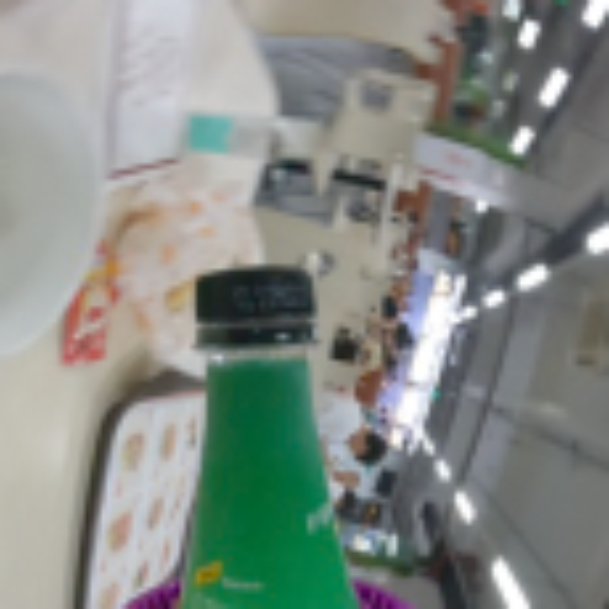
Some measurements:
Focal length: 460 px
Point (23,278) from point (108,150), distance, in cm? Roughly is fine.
approx 15 centimetres
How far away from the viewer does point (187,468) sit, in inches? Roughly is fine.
Around 21 inches.
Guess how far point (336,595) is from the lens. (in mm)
Close to 84 millimetres.
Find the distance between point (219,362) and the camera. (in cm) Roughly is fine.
Depth: 10 centimetres.
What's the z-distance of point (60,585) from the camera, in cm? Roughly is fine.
It's roughly 30 centimetres from the lens.
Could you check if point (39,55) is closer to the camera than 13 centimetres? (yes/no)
No.
